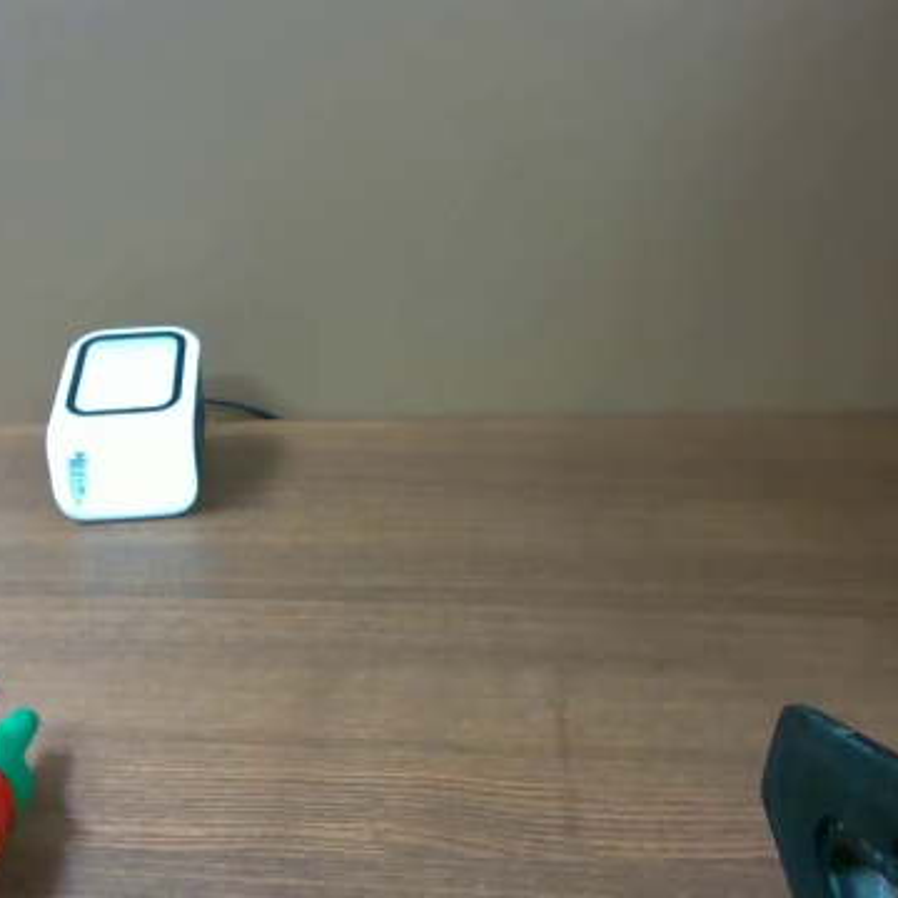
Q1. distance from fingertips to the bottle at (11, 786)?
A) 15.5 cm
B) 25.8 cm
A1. B)

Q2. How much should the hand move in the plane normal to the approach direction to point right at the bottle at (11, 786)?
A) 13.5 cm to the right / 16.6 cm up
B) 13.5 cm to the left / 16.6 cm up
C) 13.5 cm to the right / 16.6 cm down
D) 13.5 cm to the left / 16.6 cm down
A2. D)

